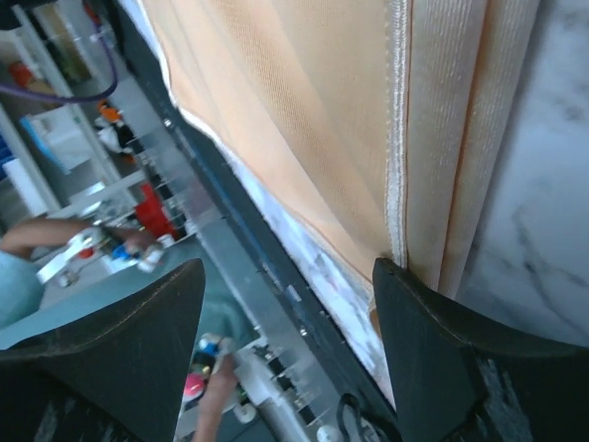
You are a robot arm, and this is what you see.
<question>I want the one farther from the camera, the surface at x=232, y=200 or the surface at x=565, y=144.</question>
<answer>surface at x=232, y=200</answer>
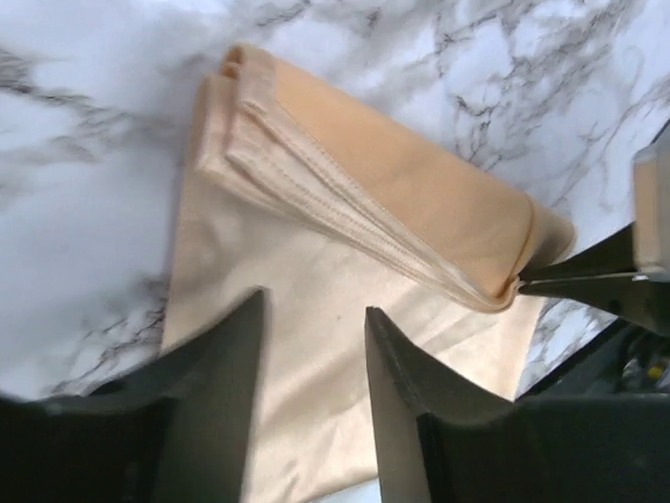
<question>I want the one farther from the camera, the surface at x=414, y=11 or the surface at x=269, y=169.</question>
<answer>surface at x=414, y=11</answer>
